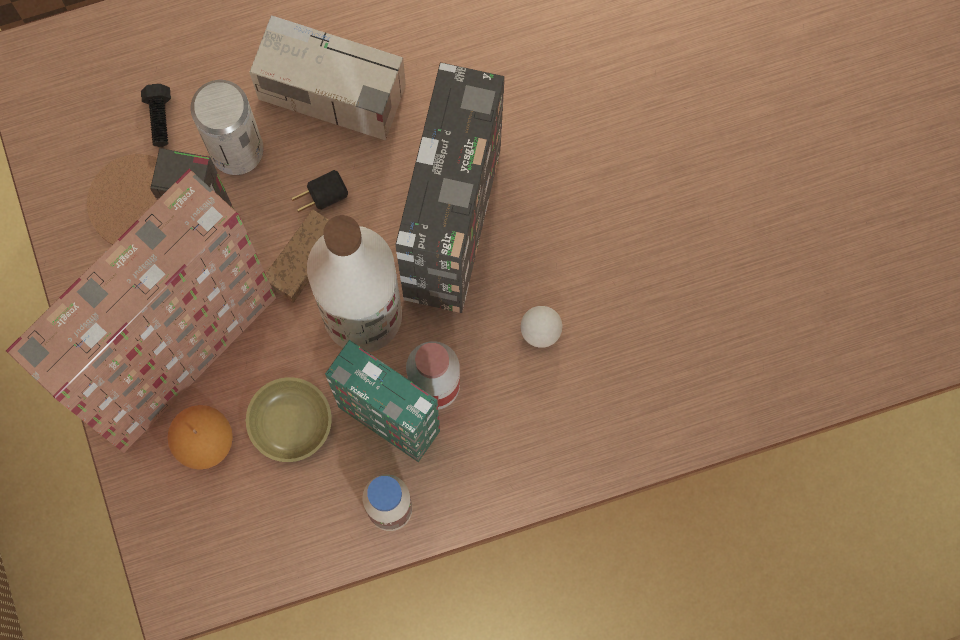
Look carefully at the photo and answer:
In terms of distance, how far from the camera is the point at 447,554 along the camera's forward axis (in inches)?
68.70

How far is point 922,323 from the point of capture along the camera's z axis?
178.4 cm

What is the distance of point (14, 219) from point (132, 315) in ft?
4.230

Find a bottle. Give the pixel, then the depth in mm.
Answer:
(355, 284), 1564 mm

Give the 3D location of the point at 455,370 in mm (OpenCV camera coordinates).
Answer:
(-22, 46, 1675)

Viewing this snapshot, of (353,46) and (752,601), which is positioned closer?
(353,46)

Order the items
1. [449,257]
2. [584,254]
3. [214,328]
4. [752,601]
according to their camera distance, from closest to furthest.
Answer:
[449,257] < [214,328] < [584,254] < [752,601]

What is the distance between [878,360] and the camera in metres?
1.776

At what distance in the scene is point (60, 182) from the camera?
1809 mm

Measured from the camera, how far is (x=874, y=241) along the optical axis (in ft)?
5.910

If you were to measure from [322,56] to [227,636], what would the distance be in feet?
3.549

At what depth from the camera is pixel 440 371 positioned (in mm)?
1643

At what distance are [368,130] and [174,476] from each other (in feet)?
1.254

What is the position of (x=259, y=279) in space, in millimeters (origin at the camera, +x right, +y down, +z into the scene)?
(-201, -37, 1688)

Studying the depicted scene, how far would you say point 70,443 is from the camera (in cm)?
262.1

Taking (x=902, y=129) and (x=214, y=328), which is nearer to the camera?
(x=214, y=328)

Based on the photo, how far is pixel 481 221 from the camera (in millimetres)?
1761

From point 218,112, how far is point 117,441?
316mm

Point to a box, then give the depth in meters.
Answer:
(295, 258), 1.770 meters
